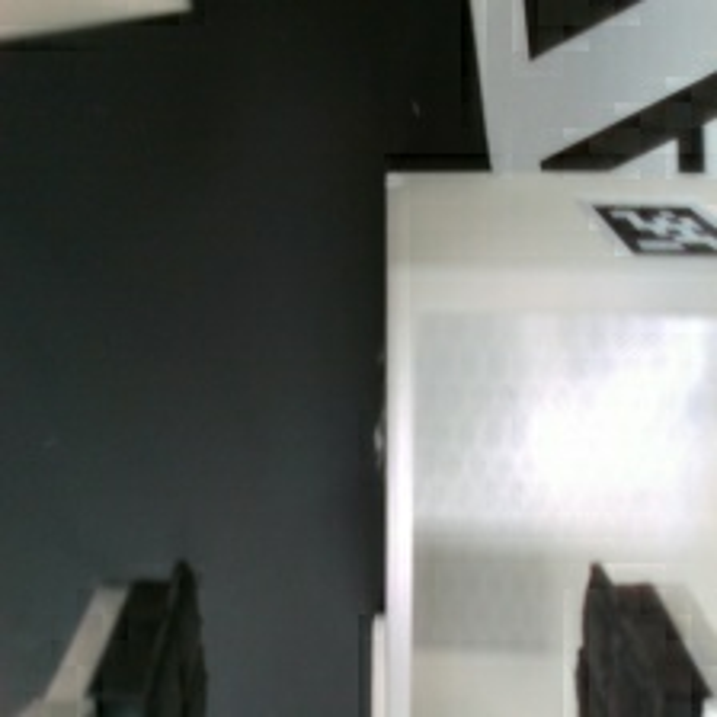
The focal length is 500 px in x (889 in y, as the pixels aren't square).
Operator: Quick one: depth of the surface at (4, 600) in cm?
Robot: approximately 15.8cm
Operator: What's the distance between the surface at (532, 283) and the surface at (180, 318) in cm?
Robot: approximately 9.2cm
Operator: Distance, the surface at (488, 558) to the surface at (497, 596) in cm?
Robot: approximately 0.8cm
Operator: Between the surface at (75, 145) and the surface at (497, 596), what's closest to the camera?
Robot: the surface at (75, 145)
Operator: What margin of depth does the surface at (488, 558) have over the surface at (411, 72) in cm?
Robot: approximately 2.8cm
